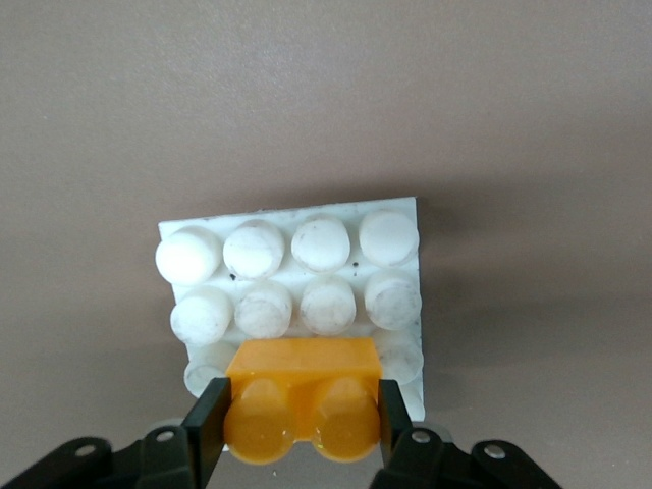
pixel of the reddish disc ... not found
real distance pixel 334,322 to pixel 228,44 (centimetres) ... 14
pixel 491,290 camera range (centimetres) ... 21
